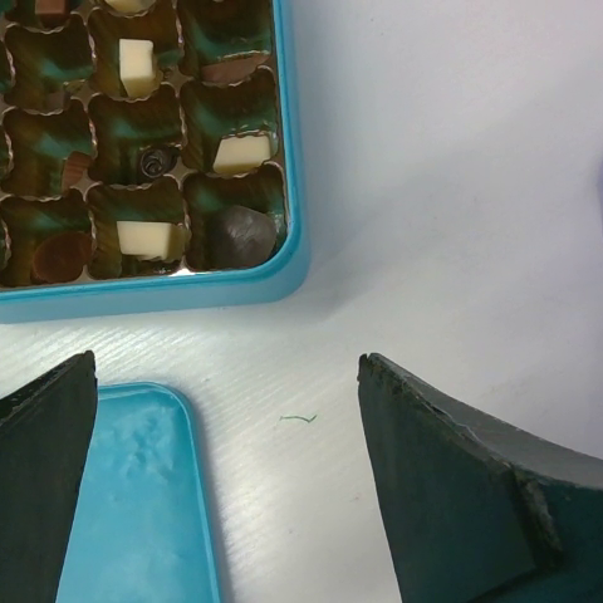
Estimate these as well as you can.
### After a quarter turn clockwise of the image, which of the chocolate at x=62, y=254 or the white block at x=138, y=72 lies closer to the left edge?
1. the white block 2. the chocolate
2

### Tapping the chocolate at x=62, y=254 on its right edge sends it which way, away from the centre or toward the centre of the image?
1. toward the centre 2. away from the centre
2

### In a Cartesian frame with y pointing up over the image, would subtracting the y of the chocolate at x=62, y=254 from the y of the white block at x=138, y=72 give a positive or negative number?
1. negative 2. positive
2

### Would you need to add to the chocolate at x=62, y=254's x-coordinate to reach the centre's x?
1. yes 2. no
1

